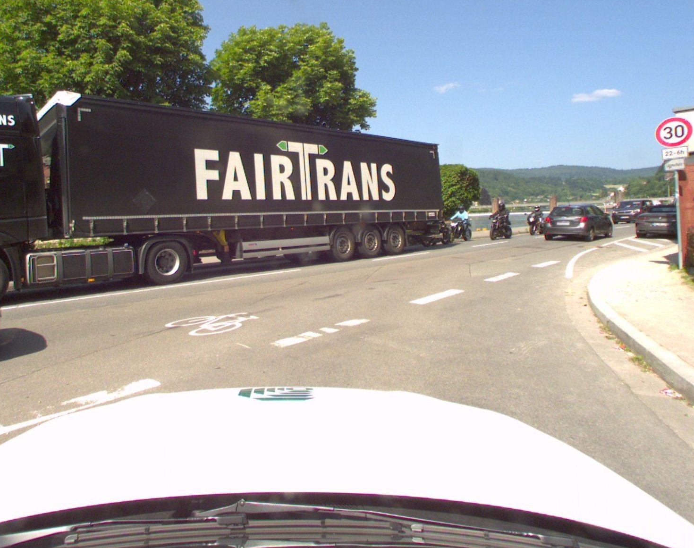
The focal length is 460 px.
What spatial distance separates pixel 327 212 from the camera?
13638mm

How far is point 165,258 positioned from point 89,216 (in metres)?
1.99

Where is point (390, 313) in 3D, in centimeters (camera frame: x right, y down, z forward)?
(57, 54, 700)

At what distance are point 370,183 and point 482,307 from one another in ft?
27.4

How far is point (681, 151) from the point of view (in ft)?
33.2

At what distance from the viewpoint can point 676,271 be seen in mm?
9981

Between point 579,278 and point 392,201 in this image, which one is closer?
point 579,278

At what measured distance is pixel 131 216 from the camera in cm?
913

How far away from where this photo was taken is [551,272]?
1110 centimetres

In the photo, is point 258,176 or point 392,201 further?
point 392,201

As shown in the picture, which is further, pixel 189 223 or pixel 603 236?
pixel 603 236

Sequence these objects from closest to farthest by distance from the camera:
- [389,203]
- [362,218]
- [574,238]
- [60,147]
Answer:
[60,147]
[362,218]
[389,203]
[574,238]

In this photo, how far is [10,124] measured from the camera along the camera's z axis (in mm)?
7306

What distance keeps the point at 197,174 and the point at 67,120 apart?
3.10 meters

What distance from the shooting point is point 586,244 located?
18439mm

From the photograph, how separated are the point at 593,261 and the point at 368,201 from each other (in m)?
6.20

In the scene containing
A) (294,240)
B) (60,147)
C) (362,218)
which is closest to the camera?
(60,147)

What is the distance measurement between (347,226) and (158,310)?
8.18 m

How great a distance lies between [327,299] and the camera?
26.1 ft

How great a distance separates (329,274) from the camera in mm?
11041

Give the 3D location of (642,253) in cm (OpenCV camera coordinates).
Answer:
(837, -69, 1506)

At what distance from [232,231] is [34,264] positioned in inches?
192

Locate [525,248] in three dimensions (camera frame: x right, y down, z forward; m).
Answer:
(5.95, -0.97, 17.14)
